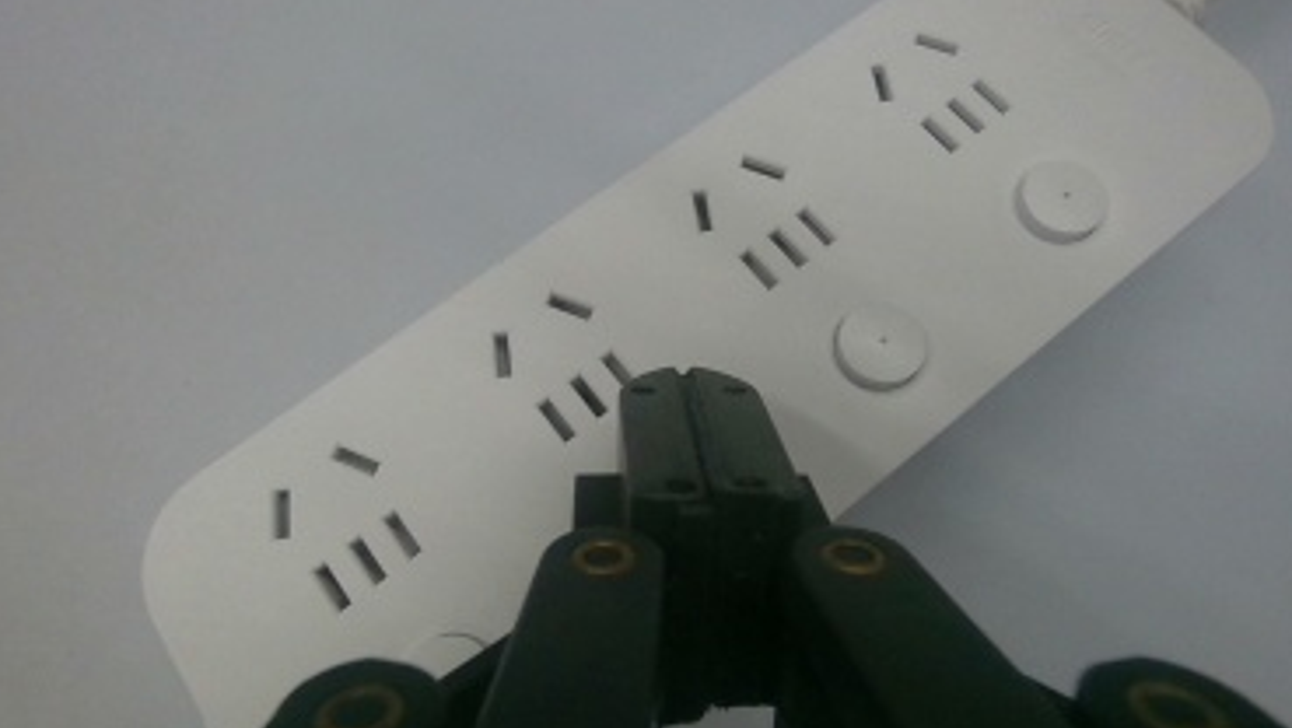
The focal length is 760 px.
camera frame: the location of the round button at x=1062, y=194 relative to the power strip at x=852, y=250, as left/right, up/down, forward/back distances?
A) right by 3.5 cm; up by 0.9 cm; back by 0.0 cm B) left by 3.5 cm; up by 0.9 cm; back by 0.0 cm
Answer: A
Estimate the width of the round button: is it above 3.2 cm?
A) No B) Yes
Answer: A
